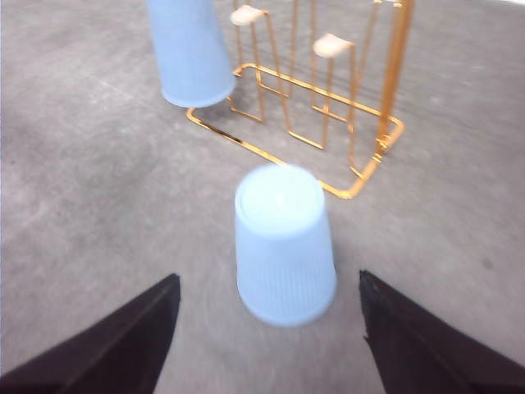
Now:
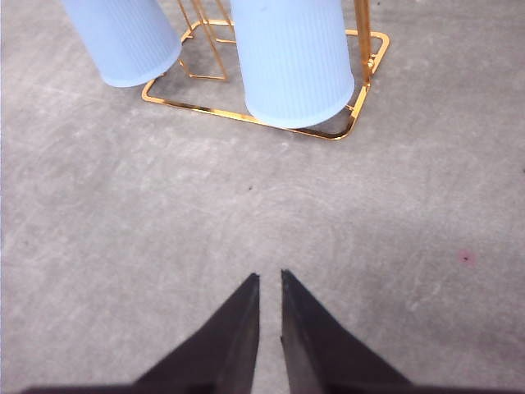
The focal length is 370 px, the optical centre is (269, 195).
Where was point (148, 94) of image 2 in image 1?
[193, 114]
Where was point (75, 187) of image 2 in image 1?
[112, 177]
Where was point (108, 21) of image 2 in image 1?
[185, 55]
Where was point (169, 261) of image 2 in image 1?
[182, 262]
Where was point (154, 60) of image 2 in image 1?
[211, 92]
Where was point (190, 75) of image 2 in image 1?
[232, 109]
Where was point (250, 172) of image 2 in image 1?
hidden
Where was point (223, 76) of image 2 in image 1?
[260, 118]
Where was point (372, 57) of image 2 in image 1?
[385, 137]
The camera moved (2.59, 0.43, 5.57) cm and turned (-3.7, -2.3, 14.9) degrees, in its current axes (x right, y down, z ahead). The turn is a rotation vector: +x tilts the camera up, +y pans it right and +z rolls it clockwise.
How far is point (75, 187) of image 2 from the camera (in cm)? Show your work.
Same point in image 1: (112, 177)
Lens distortion: small
Without the rotation = (112, 177) rotated by (3.7, 2.3, -14.9) degrees = (126, 192)
Parallax in x = 126 - 75 = 51 px
Pixels from centre = 126 - 269 = -143 px
Depth = (focal length * move right - pixels from centre * move ahead) / parallax = (370 * 2.59 - (-143) * 5.57) / 51 = (958.3 - (-796.51)) / 51 = 1754.81 / 51 = 34.4 cm
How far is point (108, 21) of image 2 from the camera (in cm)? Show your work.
Same point in image 1: (185, 55)
Lens distortion: small
Without the rotation = (185, 55) rotated by (3.7, 2.3, -14.9) degrees = (162, 54)
Parallax in x = 162 - 108 = 54 px
Pixels from centre = 162 - 269 = -107 px
Depth = (focal length * move right - pixels from centre * move ahead) / parallax = (370 * 2.59 - (-107) * 5.57) / 54 = (958.3 - (-595.99)) / 54 = 1554.29 / 54 = 28.8 cm
